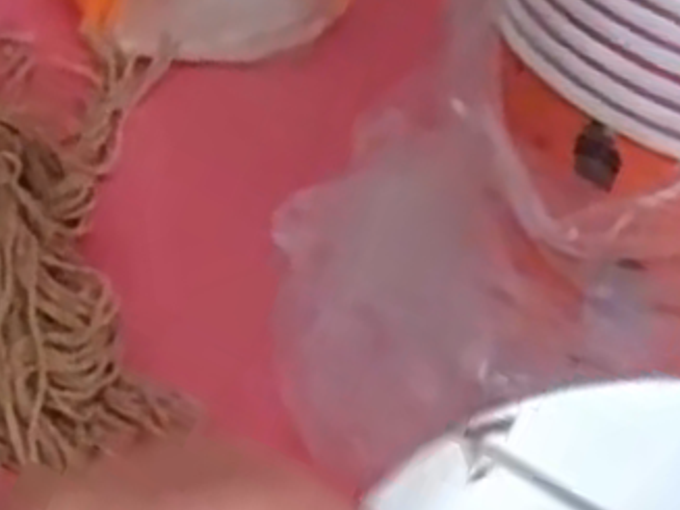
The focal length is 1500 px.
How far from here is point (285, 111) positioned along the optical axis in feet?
1.884

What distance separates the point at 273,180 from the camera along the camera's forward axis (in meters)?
0.542

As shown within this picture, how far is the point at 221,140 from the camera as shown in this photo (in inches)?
22.27

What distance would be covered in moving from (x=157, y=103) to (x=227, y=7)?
0.058 m

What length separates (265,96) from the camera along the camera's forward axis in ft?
1.917

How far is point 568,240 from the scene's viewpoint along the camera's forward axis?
0.369 meters

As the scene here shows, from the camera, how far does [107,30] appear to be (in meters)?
0.609

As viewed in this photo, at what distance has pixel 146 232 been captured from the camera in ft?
1.736

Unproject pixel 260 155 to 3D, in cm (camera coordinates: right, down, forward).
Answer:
(-3.0, -3.7, 55.6)

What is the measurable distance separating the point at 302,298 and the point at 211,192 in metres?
0.070

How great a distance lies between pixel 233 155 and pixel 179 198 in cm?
2.9

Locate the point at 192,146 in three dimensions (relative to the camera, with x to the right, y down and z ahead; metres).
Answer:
(-0.056, -0.041, 0.565)

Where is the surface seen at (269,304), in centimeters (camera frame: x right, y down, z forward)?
(-2.4, 1.6, 49.5)

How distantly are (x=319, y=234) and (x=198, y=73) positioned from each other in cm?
11.8

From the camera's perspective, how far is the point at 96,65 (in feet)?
1.987

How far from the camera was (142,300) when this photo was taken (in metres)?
0.504
